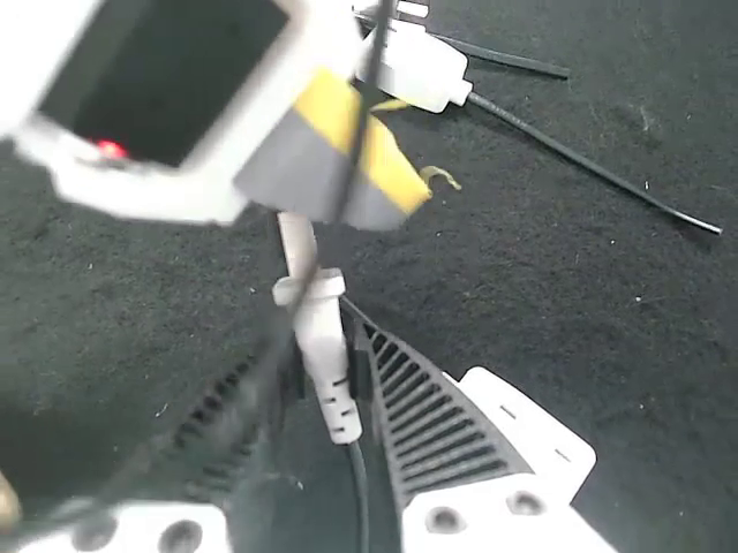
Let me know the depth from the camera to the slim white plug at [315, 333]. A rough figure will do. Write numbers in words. Twelve centimetres.
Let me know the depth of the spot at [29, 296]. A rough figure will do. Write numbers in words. Twenty centimetres.
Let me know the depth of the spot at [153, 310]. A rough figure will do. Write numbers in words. Twenty centimetres.
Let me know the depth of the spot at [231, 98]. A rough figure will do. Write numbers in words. Eight centimetres.
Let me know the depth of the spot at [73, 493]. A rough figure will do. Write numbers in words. Seventeen centimetres.
